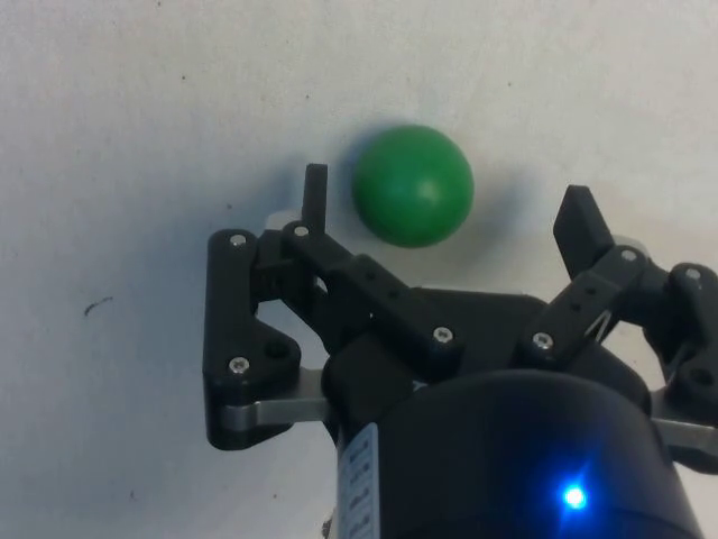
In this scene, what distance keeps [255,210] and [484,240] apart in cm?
9.6

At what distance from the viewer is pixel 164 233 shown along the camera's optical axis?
10.73 inches

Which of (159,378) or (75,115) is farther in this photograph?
(159,378)

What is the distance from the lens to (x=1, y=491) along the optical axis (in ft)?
1.159

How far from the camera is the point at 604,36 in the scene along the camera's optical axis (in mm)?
241

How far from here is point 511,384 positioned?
0.119m

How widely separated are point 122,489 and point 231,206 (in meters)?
0.182

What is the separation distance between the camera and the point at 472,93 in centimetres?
24.9

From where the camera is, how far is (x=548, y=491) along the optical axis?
0.101m

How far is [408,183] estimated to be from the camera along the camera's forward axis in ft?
0.747

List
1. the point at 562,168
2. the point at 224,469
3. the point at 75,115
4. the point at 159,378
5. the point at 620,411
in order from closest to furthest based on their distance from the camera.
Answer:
the point at 620,411
the point at 75,115
the point at 562,168
the point at 159,378
the point at 224,469

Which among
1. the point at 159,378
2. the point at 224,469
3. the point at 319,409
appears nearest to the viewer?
the point at 319,409

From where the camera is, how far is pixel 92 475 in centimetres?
35.2

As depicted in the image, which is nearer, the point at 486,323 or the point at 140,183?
the point at 486,323

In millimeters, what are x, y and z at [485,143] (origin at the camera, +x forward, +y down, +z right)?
(260, -53, 47)

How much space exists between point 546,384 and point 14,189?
0.219 m

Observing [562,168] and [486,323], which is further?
[562,168]

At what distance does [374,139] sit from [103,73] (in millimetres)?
97

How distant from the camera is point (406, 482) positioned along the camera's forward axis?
10.7cm

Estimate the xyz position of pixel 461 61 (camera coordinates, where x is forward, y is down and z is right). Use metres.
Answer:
(0.242, -0.078, 0.035)

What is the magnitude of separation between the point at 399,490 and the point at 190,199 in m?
0.186

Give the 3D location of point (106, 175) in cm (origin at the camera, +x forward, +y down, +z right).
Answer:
(25.7, -4.0, -9.5)

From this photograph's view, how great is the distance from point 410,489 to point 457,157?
0.151 metres
